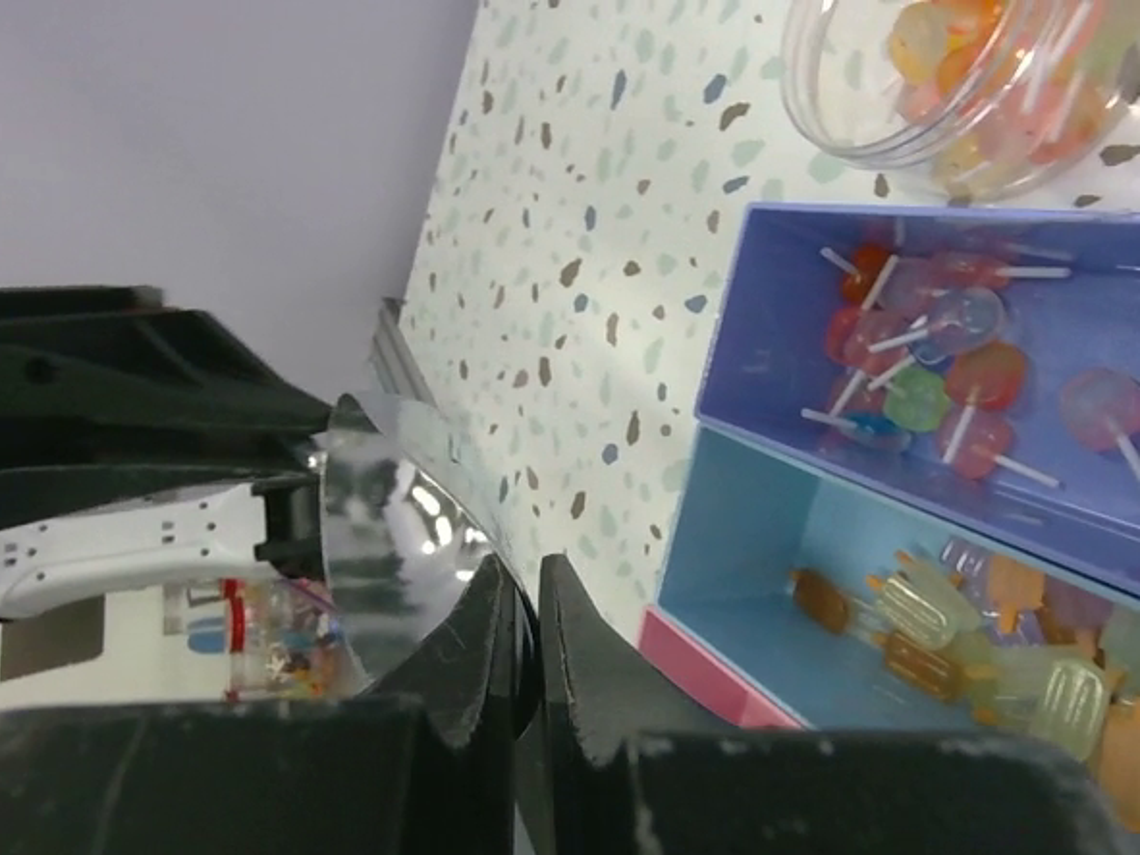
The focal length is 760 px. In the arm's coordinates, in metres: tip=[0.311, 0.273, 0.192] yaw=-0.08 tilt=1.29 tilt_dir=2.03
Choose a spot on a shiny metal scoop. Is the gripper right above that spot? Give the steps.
Shiny metal scoop: pixel (390, 522)
Going straight down, the gripper lands at: (1012, 557)
Error right in the picture ≈ -0.030 m
Error up in the picture ≈ 0.010 m
Picture right, in the arm's axes = (cos(yaw), sin(yaw)) = (cos(-0.08), sin(-0.08)) = (0.997, -0.080)
Picture up, in the arm's axes = (-sin(yaw), cos(yaw)) = (0.080, 0.997)
Move = error right * picture right + error up * picture up = -0.030 * (0.997, -0.080) + 0.010 * (0.080, 0.997) = (-0.029, 0.012) m
Target = tip + move = (0.311, 0.273) + (-0.029, 0.012) = (0.282, 0.285) m
Distance to move = sqrt((-0.029)^2 + 0.012^2) = 0.031 m
Lined up (within 0.02 m)? 0.031 >= 0.02, so no
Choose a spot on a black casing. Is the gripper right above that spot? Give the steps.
Black casing: pixel (101, 406)
Going straight down, the gripper lands at: (1012, 557)
Error right in the picture ≈ -0.118 m
Error up in the picture ≈ 0.045 m
Picture right, in the arm's axes = (cos(yaw), sin(yaw)) = (cos(-0.08), sin(-0.08)) = (0.997, -0.080)
Picture up, in the arm's axes = (-sin(yaw), cos(yaw)) = (0.080, 0.997)
Move = error right * picture right + error up * picture up = -0.118 * (0.997, -0.080) + 0.045 * (0.080, 0.997) = (-0.114, 0.054) m
Target = tip + move = (0.311, 0.273) + (-0.114, 0.054) = (0.197, 0.327) m
Distance to move = sqrt((-0.114)^2 + 0.054^2) = 0.126 m
Lined up (within 0.02 m)? 0.126 >= 0.02, so no
